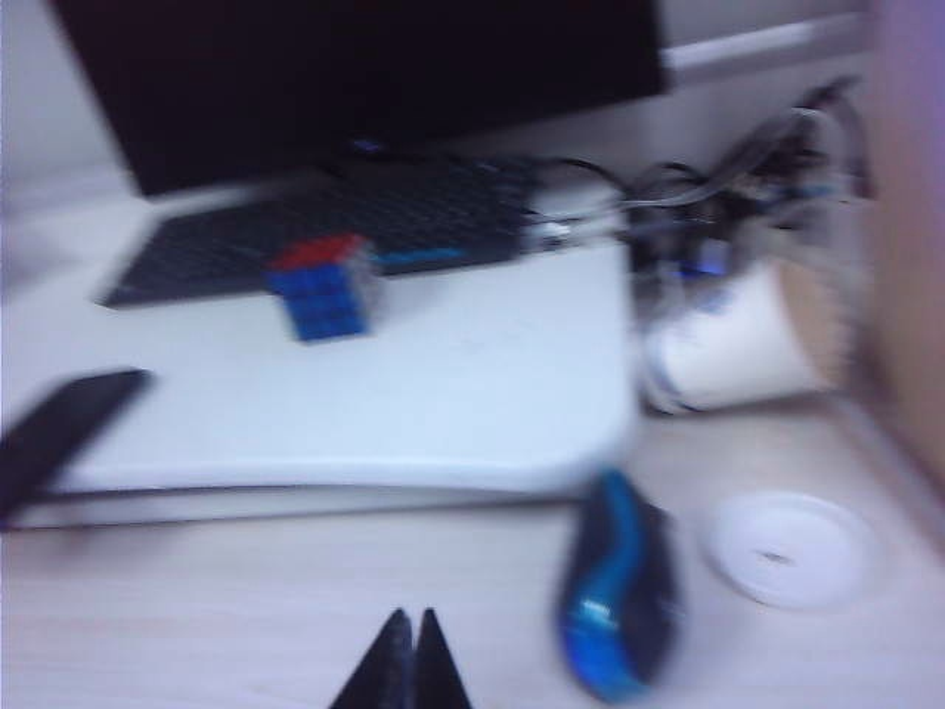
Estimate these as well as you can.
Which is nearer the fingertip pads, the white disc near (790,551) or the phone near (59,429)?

The white disc sits closer.

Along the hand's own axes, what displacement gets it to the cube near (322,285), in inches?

The fingertips will meet the cube near (322,285) after a gripper-frame move of 4.3 in to the left, 4.9 in down and 14.2 in forward.

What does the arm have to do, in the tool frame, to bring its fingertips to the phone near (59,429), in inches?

The TCP reaches the phone near (59,429) after a tool-frame translation of 11.0 in to the left, 7.8 in down and 11.4 in forward.

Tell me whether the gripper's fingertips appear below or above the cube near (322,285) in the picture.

In the picture, the gripper's fingertips are below the cube near (322,285).

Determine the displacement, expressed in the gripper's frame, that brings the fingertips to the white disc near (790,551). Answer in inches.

The gripper should go 5.8 in to the right, 6.1 in down and 6.1 in forward.

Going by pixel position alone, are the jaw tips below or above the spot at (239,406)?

The jaw tips appear below the spot at (239,406) in the camera image.

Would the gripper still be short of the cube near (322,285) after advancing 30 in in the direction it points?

No

